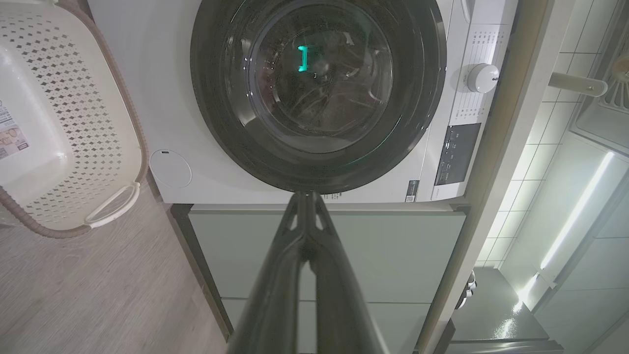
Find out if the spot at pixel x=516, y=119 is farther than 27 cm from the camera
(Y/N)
Y
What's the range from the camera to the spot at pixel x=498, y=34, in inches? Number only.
16.8
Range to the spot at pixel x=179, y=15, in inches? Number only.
17.6
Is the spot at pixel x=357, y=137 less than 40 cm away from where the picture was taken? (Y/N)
N
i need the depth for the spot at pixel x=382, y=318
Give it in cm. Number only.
89.0
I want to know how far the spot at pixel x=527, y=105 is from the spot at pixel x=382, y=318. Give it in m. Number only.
0.824
